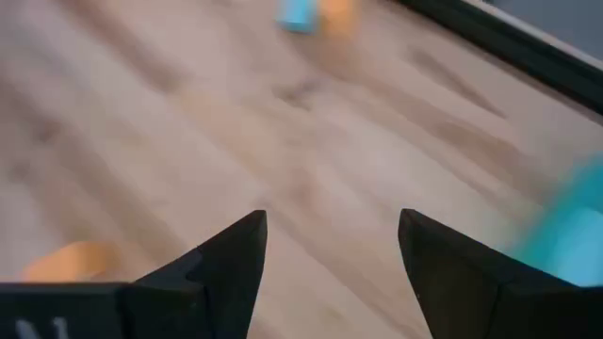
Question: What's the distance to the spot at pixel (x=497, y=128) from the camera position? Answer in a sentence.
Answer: The range from the camera to the spot at pixel (x=497, y=128) is 267 mm.

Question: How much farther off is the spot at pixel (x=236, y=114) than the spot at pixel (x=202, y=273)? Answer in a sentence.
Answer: Along the optical axis, the spot at pixel (x=236, y=114) is offset behind the spot at pixel (x=202, y=273) by 248 mm.

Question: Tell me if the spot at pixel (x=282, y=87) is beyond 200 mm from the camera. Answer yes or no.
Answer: yes

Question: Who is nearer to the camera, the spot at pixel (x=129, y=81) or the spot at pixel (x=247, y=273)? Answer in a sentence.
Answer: Of the spot at pixel (x=247, y=273) and the spot at pixel (x=129, y=81), the one nearer the lens is the spot at pixel (x=247, y=273).

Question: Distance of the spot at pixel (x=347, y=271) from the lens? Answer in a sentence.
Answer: As far as I can tell, the spot at pixel (x=347, y=271) is 260 mm from the camera.

